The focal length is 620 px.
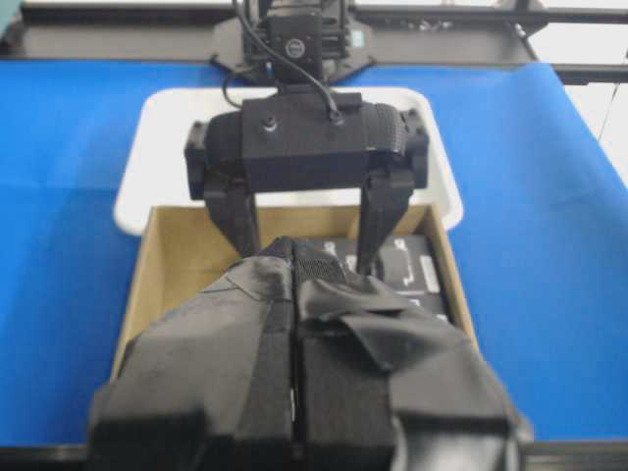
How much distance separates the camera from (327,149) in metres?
0.334

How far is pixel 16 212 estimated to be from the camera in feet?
1.868

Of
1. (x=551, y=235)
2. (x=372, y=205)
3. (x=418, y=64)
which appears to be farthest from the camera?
(x=418, y=64)

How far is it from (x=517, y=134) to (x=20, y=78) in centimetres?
58.4

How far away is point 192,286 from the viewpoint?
50.3 centimetres

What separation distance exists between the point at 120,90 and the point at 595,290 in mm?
546

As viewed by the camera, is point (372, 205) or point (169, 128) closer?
point (372, 205)

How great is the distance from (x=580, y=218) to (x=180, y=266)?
0.364 meters

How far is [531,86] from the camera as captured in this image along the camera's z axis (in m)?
0.747

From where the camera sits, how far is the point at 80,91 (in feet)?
2.387

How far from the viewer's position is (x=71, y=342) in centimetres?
46.3

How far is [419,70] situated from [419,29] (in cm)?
12.3

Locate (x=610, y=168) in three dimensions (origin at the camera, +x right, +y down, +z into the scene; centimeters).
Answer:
(31.3, -6.4, 63.1)

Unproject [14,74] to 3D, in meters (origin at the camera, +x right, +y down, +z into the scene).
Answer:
(-0.351, -0.192, 0.756)

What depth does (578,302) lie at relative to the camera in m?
0.499

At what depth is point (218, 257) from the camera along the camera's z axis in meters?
0.510

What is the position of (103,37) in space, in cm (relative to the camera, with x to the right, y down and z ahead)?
(-26.7, -26.0, 83.5)

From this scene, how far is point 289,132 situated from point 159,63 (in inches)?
19.56

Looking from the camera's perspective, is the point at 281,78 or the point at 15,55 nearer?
the point at 281,78

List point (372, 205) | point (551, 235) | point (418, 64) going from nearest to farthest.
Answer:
point (372, 205) < point (551, 235) < point (418, 64)

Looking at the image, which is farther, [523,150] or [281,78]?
[523,150]

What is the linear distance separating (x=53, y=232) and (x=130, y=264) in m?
0.085

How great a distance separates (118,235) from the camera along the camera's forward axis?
548 mm
